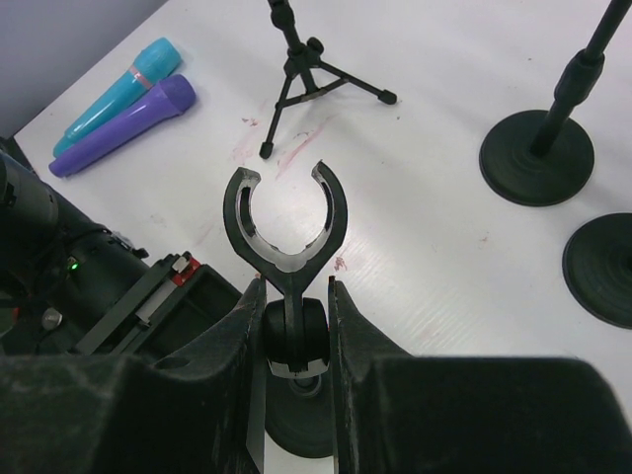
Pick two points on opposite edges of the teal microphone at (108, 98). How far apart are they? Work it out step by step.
Actual size ≈ 20.0 cm
Edge pixels: (64, 134), (174, 48)
Size in the image = √((174 − 64)² + (134 − 48)²) = 140 px
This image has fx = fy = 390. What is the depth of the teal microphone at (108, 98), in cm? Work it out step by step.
Depth = focal length × actual size / size in the image = 390 × 20.0 / 140 = 55.7 cm
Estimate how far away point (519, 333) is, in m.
0.368
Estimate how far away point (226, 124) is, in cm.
52.9
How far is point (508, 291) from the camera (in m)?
0.382
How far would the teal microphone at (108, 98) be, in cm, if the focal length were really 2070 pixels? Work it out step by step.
Depth = focal length × actual size / size in the image = 2070 × 20.0 / 140 = 295.7 cm
